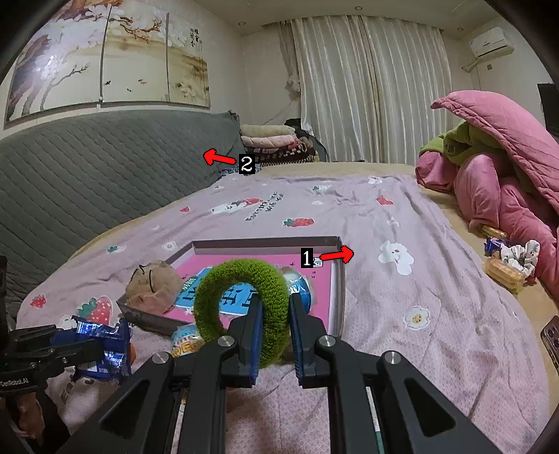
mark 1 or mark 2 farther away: mark 2
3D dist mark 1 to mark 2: 130 centimetres
